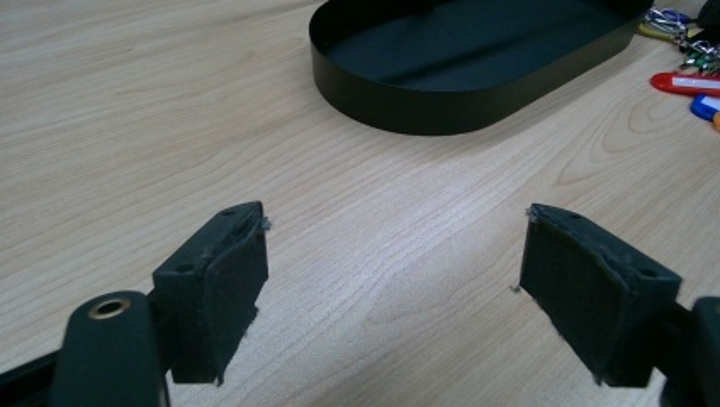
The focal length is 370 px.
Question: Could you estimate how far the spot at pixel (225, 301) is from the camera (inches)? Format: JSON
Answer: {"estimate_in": 3.0}

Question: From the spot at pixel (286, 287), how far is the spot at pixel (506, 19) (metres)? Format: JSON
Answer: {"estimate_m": 0.298}

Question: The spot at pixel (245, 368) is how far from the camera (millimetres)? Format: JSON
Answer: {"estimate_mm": 136}

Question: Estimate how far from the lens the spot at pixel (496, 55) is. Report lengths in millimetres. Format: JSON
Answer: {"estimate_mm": 279}

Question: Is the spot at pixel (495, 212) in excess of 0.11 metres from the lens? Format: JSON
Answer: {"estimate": true}

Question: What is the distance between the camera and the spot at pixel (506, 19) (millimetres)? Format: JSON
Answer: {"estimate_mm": 317}

